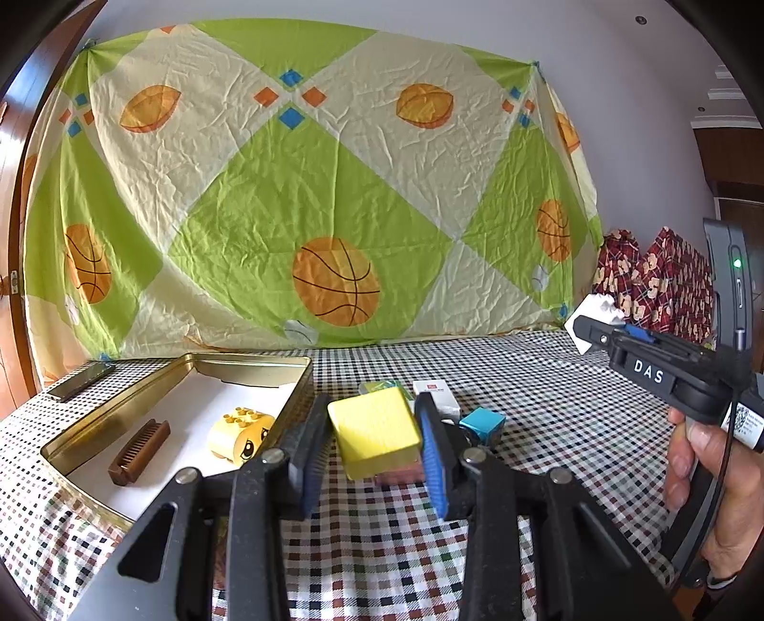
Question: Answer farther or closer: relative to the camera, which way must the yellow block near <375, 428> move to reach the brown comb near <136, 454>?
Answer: farther

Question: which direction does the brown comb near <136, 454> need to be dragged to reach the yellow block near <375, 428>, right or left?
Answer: right

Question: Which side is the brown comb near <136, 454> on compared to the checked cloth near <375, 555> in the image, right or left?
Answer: left

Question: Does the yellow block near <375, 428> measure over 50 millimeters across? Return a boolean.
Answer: false

